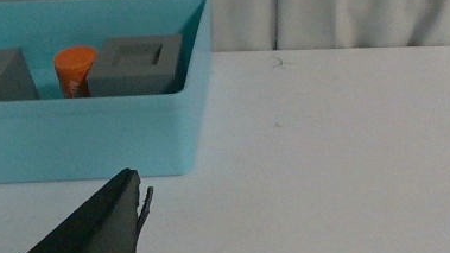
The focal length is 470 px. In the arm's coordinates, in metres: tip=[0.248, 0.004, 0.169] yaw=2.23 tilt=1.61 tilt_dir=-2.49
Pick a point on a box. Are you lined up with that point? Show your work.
Box: at (143, 138)
Going straight down, the gripper lands: below the image
Offset right in the image ≈ -0.135 m
Offset up in the image ≈ 0.280 m
Image right, in the arm's axes = (cos(yaw), sin(yaw)) = (cos(2.23), sin(2.23)) = (-0.612, 0.790)
Image up, in the arm's axes = (-sin(yaw), cos(yaw)) = (-0.790, -0.612)
Move = offset right × image right + offset up × image up = -0.135 × (-0.612, 0.790) + 0.280 × (-0.790, -0.612) = (-0.139, -0.278) m
New position = tip + move = (0.248, 0.004) + (-0.139, -0.278) = (0.109, -0.274) m
Length of the move = √((-0.139)² + (-0.278)²) = 0.311 m
Lined up (within 0.02 m)? 0.311 ≥ 0.02, so no
